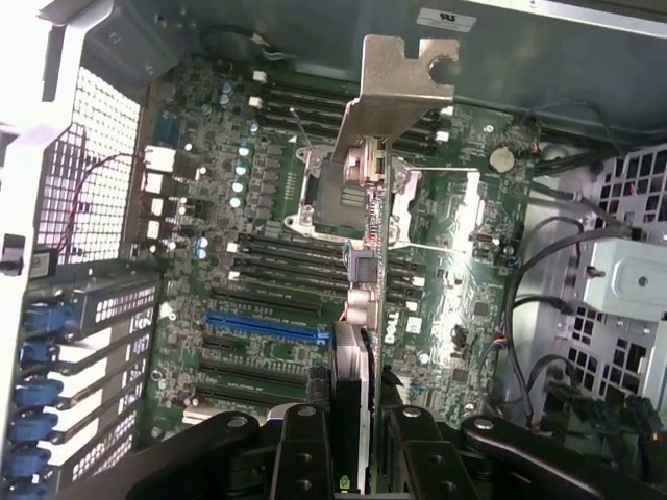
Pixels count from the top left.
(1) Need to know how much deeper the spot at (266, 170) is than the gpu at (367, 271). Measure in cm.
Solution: 18.2
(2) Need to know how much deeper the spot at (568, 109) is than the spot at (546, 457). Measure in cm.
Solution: 22.4
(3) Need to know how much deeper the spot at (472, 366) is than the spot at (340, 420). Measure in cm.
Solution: 21.7
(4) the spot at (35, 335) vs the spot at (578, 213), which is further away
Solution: spot at (578, 213)
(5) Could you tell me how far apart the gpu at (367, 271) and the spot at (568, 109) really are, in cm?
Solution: 26.1
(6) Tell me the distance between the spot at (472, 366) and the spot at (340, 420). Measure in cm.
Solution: 24.9
